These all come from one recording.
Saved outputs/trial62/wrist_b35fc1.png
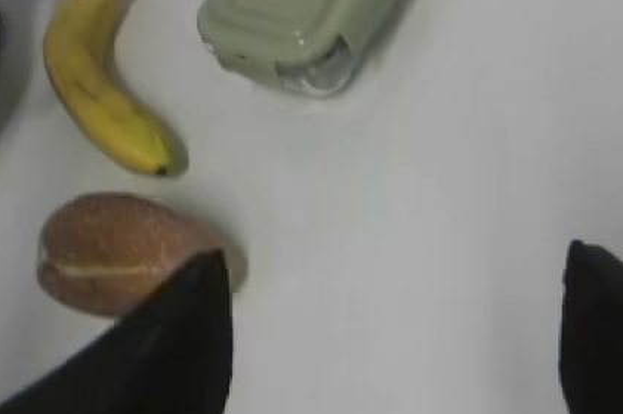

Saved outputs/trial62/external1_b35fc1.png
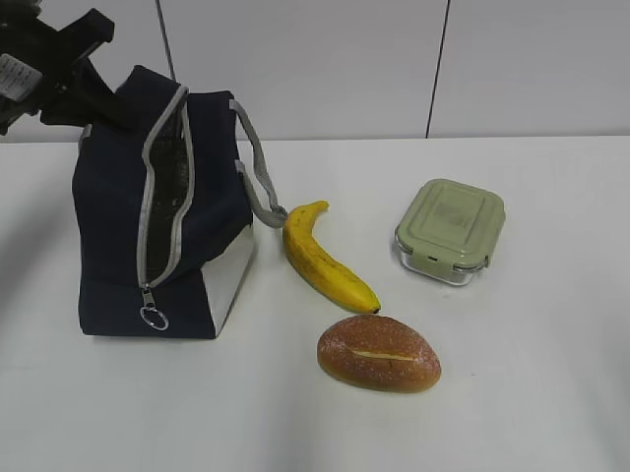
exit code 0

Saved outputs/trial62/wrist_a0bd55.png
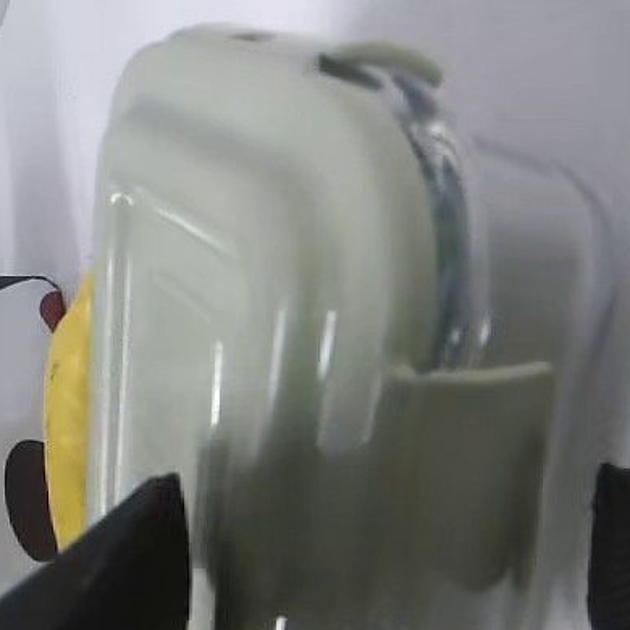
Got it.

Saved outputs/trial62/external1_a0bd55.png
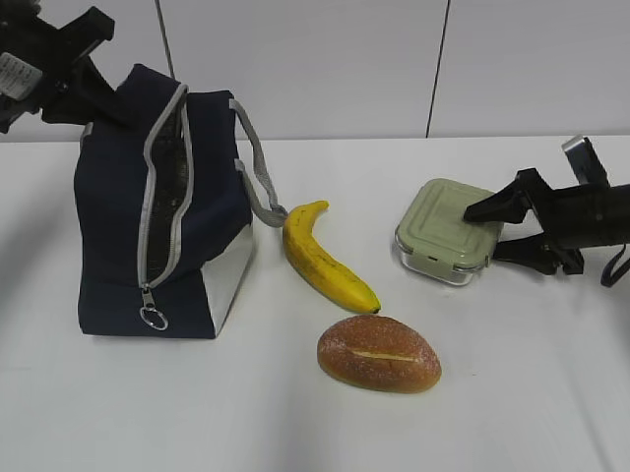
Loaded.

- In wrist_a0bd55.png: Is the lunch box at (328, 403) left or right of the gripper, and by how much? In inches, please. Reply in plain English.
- It comes to 0.3 in to the left.
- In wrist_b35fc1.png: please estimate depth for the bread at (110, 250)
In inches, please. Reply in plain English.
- About 14.5 in from the camera.
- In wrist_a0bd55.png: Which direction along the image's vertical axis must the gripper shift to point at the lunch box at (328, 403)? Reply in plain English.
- I'd say up.
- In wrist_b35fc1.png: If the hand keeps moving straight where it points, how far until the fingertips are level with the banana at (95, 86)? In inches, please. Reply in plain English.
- 13.8 in or so.
